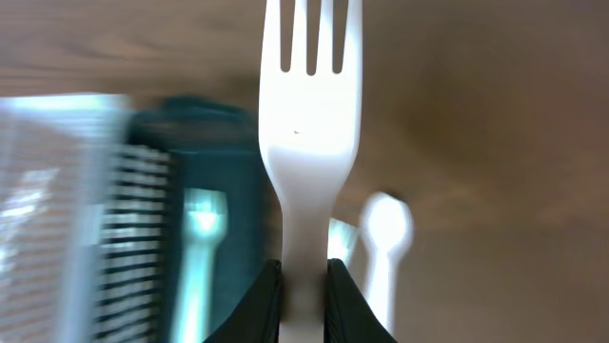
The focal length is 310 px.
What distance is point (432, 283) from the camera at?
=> 27.7 centimeters
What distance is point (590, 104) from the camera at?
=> 28.0 centimeters
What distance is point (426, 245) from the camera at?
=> 28.3 centimeters
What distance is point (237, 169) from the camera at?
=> 32.0 centimeters
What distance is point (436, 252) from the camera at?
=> 28.0 centimeters
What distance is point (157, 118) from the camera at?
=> 26.8 centimeters
